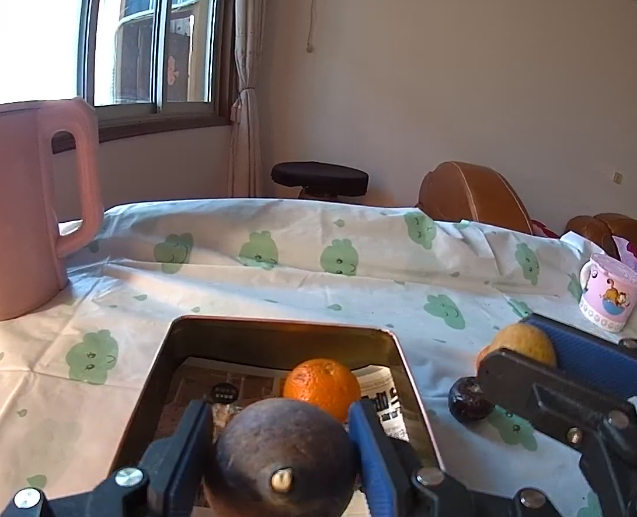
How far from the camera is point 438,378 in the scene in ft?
0.847

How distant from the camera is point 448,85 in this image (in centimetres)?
218.0

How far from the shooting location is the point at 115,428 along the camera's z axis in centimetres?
17.5

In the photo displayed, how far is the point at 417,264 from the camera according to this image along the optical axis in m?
0.424

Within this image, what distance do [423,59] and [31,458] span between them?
268.9 centimetres

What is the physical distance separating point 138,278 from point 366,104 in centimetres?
235.8

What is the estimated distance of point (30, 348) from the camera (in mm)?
219

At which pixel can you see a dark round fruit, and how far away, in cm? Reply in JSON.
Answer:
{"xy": [281, 471], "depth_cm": 7.7}

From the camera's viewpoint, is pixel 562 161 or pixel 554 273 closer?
pixel 554 273

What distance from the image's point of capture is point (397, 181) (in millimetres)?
2497

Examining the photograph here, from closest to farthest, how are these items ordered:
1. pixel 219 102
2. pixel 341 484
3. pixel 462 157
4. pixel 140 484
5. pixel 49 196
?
1. pixel 140 484
2. pixel 341 484
3. pixel 49 196
4. pixel 219 102
5. pixel 462 157

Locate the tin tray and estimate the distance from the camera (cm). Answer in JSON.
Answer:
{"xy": [393, 354], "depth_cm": 22.2}

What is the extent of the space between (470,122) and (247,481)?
2640 mm

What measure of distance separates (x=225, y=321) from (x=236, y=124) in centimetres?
223.7

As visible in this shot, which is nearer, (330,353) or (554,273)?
(330,353)

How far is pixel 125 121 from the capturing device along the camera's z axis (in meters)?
1.305

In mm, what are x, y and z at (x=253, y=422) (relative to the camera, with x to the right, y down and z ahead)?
(-18, 46, 92)

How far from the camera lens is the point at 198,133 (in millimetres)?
1875

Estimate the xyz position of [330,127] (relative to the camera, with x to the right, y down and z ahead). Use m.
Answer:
(0.099, -0.945, 2.447)
